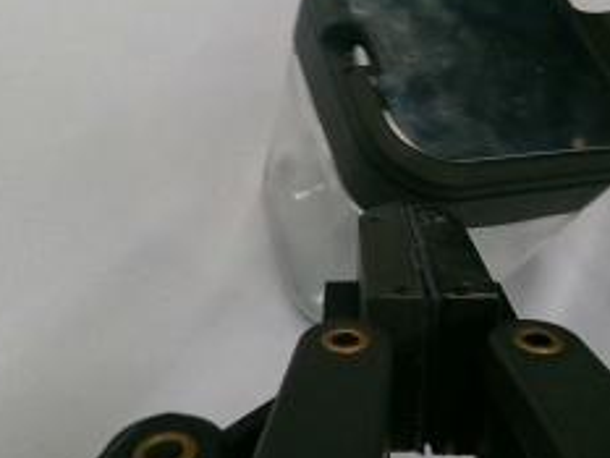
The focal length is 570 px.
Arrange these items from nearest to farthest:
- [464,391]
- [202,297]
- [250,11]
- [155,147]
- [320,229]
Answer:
[464,391] → [320,229] → [202,297] → [155,147] → [250,11]

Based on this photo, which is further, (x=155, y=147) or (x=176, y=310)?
(x=155, y=147)

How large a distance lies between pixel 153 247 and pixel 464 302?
12.6cm

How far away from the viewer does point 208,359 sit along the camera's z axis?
6.59 inches

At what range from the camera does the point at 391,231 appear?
98 mm

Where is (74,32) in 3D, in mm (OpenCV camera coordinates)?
(-87, -74, 224)

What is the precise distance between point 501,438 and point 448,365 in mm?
13

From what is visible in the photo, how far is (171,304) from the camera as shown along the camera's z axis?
0.571 feet

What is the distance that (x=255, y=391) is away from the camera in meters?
0.165

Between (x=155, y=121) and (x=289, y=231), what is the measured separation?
7.1 cm

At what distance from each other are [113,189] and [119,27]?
3.04 inches

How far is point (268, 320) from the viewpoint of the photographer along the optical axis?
0.581 ft

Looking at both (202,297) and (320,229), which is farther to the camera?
(202,297)

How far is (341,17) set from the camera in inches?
5.07

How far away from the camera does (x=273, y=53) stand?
23.9 cm

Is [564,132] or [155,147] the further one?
[155,147]

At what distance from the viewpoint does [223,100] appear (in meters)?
0.220

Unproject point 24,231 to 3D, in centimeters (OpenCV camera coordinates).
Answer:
(-8.4, 0.1, 17.8)

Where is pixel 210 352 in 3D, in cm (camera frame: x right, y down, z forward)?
(-2.7, 3.6, 16.9)

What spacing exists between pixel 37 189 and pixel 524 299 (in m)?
0.168

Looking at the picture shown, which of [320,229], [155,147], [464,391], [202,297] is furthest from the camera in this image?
[155,147]

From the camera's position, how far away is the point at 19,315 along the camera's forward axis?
164mm

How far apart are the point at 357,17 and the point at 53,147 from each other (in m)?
0.117
